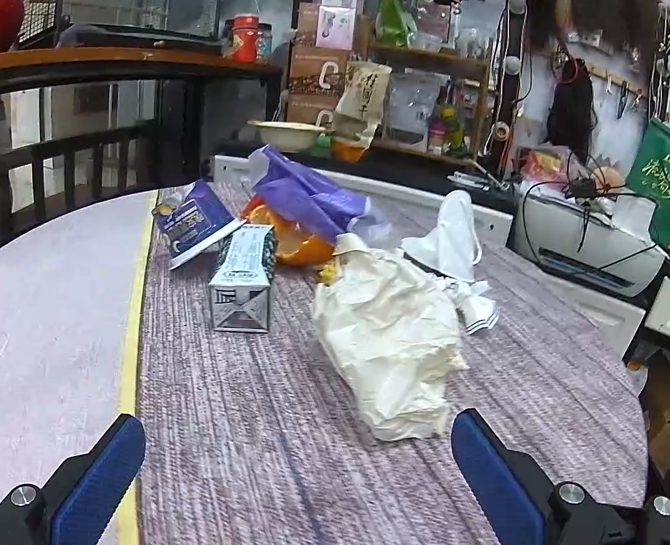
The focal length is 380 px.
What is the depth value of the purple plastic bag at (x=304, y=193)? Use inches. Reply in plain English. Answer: I'd estimate 14.3 in.
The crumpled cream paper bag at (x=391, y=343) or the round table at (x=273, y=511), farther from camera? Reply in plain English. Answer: The crumpled cream paper bag is further.
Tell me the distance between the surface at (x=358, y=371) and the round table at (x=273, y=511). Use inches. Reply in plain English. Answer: Just about 3.5 in.
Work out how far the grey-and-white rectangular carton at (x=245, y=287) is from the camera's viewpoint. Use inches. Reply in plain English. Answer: Approximately 10.8 in.
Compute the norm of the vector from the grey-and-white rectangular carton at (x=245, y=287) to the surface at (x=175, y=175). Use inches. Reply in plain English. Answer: Approximately 54.2 in.
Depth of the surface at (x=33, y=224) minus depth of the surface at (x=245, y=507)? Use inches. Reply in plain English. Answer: Roughly 33.8 in farther from the camera.
